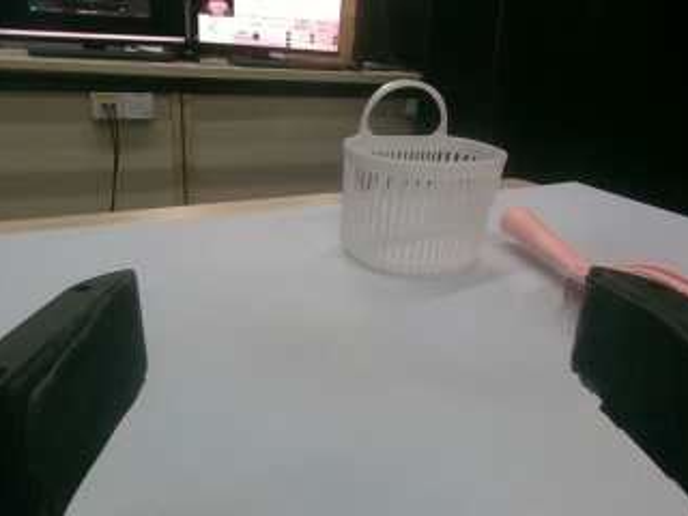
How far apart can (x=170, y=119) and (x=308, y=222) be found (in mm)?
1110

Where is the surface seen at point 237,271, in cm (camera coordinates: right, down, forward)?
(-8.2, 1.1, 35.4)

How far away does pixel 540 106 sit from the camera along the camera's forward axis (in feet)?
4.32

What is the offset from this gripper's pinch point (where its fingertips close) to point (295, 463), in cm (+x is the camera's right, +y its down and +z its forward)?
(-2.3, 8.2, 8.8)

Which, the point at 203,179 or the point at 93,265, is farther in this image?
the point at 203,179

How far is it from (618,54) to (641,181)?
293mm

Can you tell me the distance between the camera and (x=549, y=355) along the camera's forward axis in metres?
0.30

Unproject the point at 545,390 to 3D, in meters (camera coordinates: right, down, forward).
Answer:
(0.111, 0.074, 0.266)

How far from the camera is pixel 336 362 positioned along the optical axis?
0.27 m

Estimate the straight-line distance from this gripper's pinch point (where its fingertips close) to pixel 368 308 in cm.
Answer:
21.5

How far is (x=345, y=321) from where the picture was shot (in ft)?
1.01

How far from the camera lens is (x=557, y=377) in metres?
0.28

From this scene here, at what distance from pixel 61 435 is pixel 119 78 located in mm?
1428

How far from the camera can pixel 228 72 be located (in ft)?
4.48

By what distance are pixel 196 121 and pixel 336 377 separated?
1.35 metres

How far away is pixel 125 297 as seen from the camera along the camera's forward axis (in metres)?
0.08

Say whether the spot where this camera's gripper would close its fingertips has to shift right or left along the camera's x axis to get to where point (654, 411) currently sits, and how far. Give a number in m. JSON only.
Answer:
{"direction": "right", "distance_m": 0.046}

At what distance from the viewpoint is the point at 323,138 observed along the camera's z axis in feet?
5.40

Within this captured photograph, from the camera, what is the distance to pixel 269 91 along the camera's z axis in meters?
1.49

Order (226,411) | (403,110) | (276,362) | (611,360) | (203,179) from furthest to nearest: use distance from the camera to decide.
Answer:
1. (403,110)
2. (203,179)
3. (276,362)
4. (226,411)
5. (611,360)

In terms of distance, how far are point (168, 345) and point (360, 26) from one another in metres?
2.17

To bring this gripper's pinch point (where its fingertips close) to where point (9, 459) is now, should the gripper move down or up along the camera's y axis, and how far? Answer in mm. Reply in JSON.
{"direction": "down", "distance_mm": 17}

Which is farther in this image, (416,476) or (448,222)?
(448,222)

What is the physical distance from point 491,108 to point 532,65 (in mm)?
202

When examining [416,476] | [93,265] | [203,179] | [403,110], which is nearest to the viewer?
[416,476]

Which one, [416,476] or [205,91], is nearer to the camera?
[416,476]

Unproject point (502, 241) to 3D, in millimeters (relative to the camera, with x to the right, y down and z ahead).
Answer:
(154, -16, 468)
